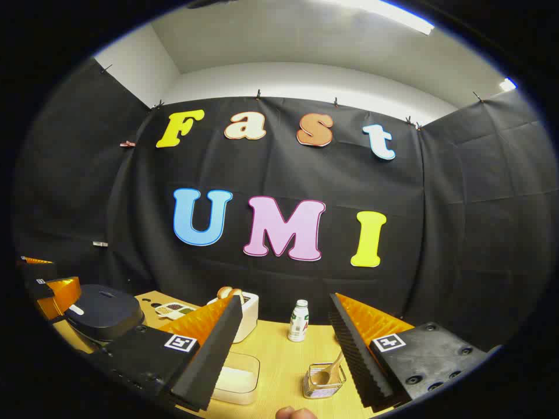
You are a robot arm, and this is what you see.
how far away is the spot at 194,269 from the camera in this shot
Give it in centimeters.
80.5 centimeters

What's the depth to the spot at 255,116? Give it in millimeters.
1007 millimeters

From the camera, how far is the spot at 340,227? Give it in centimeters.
85.2 centimeters

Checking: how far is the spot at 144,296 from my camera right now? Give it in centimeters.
64.8 centimeters

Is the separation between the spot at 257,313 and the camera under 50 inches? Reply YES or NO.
YES

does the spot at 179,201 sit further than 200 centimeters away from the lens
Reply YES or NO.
NO

